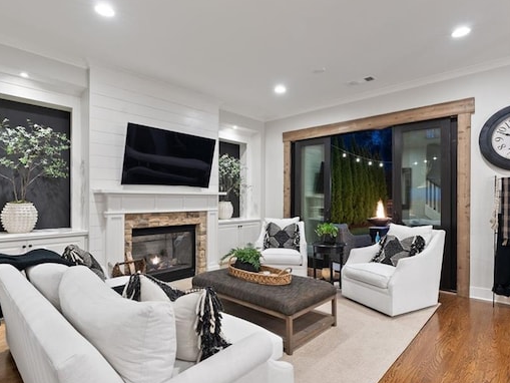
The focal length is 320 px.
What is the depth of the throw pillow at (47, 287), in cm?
184.7
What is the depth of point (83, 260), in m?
2.646
